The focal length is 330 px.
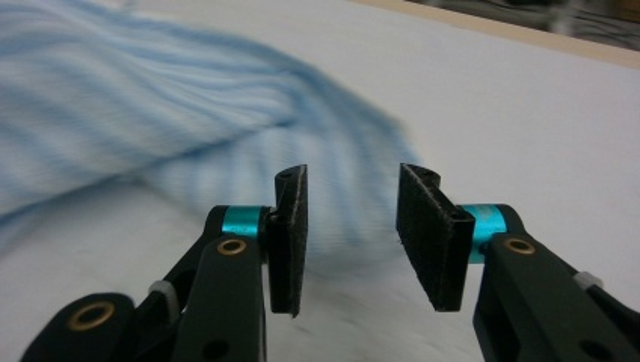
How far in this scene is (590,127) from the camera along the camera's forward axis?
20.9 cm

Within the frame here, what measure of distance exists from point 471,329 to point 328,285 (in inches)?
2.43

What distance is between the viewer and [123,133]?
7.07 inches

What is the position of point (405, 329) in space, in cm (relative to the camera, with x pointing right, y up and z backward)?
(3.5, -6.1, -13.5)

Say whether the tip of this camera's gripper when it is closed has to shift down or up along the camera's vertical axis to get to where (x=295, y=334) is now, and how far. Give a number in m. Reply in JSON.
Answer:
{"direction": "down", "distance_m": 0.056}

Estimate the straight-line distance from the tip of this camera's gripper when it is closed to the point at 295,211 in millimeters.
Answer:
37

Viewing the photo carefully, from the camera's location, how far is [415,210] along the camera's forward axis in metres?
0.093

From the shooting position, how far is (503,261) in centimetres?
6.4

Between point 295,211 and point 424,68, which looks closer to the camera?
point 295,211

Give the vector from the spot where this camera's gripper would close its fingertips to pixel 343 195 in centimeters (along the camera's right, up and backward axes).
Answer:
(0.4, -0.1, -6.5)

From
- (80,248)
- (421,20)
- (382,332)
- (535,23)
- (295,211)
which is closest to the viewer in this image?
(295,211)

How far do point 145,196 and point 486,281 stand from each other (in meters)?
0.168

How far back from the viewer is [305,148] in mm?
199

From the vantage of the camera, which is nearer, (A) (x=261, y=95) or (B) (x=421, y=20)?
(A) (x=261, y=95)

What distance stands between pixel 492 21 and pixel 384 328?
29.8 centimetres

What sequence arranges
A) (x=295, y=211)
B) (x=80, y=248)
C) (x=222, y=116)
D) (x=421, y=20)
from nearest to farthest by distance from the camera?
1. (x=295, y=211)
2. (x=80, y=248)
3. (x=222, y=116)
4. (x=421, y=20)

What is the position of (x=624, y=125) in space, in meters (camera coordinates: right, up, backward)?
(0.196, 0.035, -0.210)

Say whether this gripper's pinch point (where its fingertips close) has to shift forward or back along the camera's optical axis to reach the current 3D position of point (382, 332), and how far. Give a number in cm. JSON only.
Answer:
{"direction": "forward", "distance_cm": 2.2}

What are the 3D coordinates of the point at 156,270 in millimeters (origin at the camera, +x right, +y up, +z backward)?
(-75, -42, -151)

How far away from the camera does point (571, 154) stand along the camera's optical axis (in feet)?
0.639

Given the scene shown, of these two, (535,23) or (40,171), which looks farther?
(535,23)

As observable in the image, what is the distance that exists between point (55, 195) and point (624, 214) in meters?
0.297

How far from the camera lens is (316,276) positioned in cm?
14.9

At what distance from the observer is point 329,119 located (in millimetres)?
213

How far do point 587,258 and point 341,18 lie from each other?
0.261 meters

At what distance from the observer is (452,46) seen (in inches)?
10.67

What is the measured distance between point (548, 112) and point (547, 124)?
13 mm
